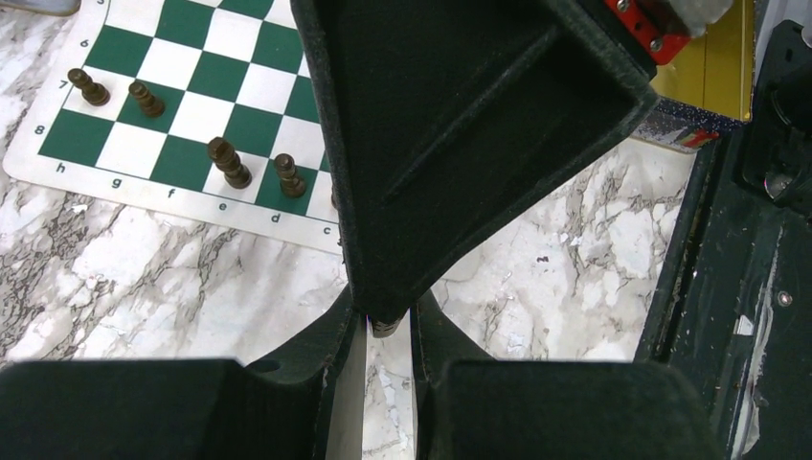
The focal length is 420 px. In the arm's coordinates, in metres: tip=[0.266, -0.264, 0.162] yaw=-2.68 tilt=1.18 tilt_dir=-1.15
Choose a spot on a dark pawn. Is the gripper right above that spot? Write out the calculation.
Dark pawn: at (94, 91)
Where the gripper would land: (389, 287)
Offset right in the picture ≈ -0.201 m
Offset up in the picture ≈ 0.157 m
Picture right, in the arm's axes = (cos(yaw), sin(yaw)) = (cos(-2.68), sin(-2.68)) = (-0.895, -0.445)
Picture up, in the arm's axes = (-sin(yaw), cos(yaw)) = (0.445, -0.895)
Move = offset right × picture right + offset up × picture up = -0.201 × (-0.895, -0.445) + 0.157 × (0.445, -0.895) = (0.250, -0.051) m
Target = tip + move = (0.266, -0.264) + (0.250, -0.051) = (0.516, -0.315) m
Length of the move = √(0.250² + (-0.051)²) = 0.255 m
Lined up (within 0.02 m)? 0.255 ≥ 0.02, so no
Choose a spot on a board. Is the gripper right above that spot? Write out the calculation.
Board: at (213, 53)
Where the gripper would land: (389, 287)
Offset right in the picture ≈ -0.131 m
Offset up in the picture ≈ 0.205 m
Picture right, in the arm's axes = (cos(yaw), sin(yaw)) = (cos(-2.68), sin(-2.68)) = (-0.895, -0.445)
Picture up, in the arm's axes = (-sin(yaw), cos(yaw)) = (0.445, -0.895)
Move = offset right × picture right + offset up × picture up = -0.131 × (-0.895, -0.445) + 0.205 × (0.445, -0.895) = (0.208, -0.125) m
Target = tip + move = (0.266, -0.264) + (0.208, -0.125) = (0.474, -0.389) m
Length of the move = √(0.208² + (-0.125)²) = 0.243 m
Lined up (within 0.02 m)? 0.243 ≥ 0.02, so no
